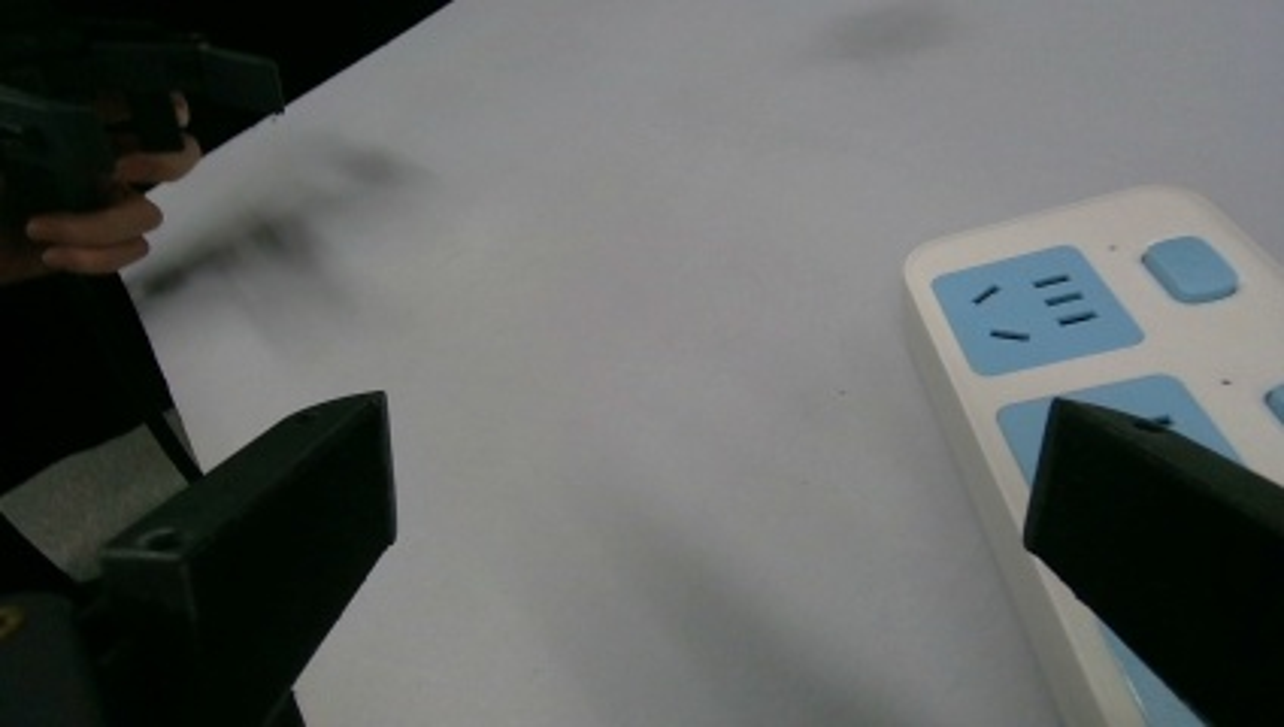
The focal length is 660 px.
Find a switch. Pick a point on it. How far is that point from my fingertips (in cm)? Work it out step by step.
Where the fingertips would meet: pixel (693, 401), depth ≈ 11.2 cm
Switch: pixel (1191, 268), depth ≈ 14.1 cm
Forward = object depth - fingertip depth = 14.1 - 11.2 = 2.9 cm
Right of the fingertips ≈ 11.0 cm
Down from the fingertips ≈ -2.7 cm
Straight-line distance = √(forward² + right² + down²) = √(2.9² + 11.0² + (-2.7)²) = 11.7 cm
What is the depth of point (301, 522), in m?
0.072
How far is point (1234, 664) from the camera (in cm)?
6.3
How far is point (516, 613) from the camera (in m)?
0.177
